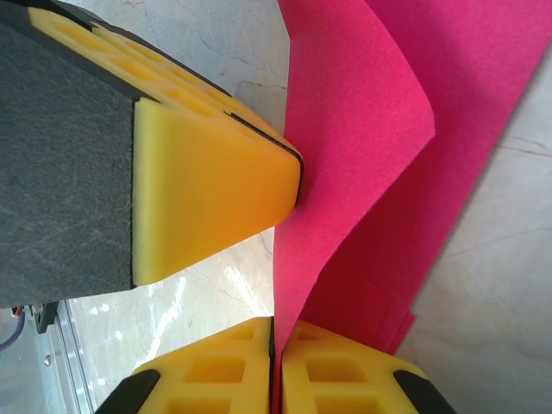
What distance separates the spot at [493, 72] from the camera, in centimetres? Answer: Roughly 6.2 centimetres from the viewpoint.
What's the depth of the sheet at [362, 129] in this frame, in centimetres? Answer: Around 7.5 centimetres.
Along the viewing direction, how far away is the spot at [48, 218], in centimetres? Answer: Depth: 6.0 centimetres.
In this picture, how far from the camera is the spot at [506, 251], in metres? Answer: It's roughly 0.062 metres from the lens.
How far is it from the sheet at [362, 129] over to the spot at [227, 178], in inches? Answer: Somewhere around 1.3 inches.
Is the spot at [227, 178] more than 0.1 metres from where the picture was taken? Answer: nope
